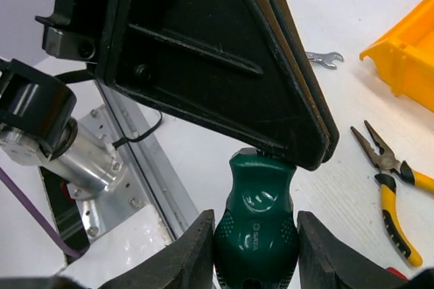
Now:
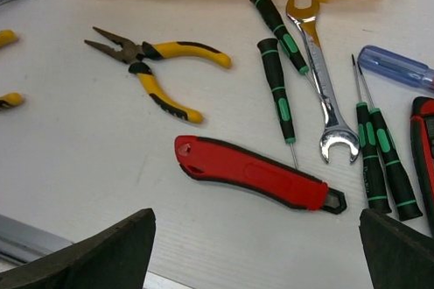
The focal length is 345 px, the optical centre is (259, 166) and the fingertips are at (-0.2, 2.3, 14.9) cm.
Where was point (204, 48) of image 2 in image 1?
out of view
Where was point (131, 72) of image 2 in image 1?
[377, 178]
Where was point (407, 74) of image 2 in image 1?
out of view
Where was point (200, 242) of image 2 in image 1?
out of view
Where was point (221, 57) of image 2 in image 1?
out of view
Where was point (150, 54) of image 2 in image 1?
[405, 176]
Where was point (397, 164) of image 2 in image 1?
out of view
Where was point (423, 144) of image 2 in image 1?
out of view
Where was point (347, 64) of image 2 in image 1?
out of view
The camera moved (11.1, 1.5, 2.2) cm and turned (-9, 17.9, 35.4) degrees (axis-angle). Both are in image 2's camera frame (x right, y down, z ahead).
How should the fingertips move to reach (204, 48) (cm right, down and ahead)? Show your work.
In image 1: out of view, so can't triangulate
Estimated depth ~ 32.6 cm
Right of the camera = (x - centre x) * depth / focal length = (204 - 259) * 32.6 / 345 = -5.2 cm
Down from the camera = (y - centre y) * depth / focal length = (48 - 166) * 32.6 / 345 = -11.2 cm
Offset = (right, down, depth) - fingertips = (-5.2, -11.2, 32.6) - (-0.2, 2.3, 14.9) = (-5.0, -13.5, 17.7) cm
Would the fingertips close on that exact spot? no
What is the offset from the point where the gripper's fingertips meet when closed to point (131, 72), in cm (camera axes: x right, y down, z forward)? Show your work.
In image 1: (377, 178)
Lens distortion: small
Without the rotation = (377, 178) rotated by (9, -17.9, -35.4) degrees = (242, 91)
Parallax in x = 242 - 131 = 111 px
Pixels from centre = 242 - 259 = -17 px
Depth = (focal length * move right - pixels from centre * move ahead) / parallax = (345 * 11.1 - (-17) * 2.2) / 111 = (3829.5 - (-37.4)) / 111 = 3866.9 / 111 = 34.8 cm
Right of the camera ~ -13.1 cm
Down from the camera ~ -9.6 cm
Offset = (right, down, depth) - fingertips = (-13.1, -9.6, 34.8) - (-0.2, 2.3, 14.9) = (-12.9, -11.9, 19.9) cm
Would the fingertips close on that exact spot? no
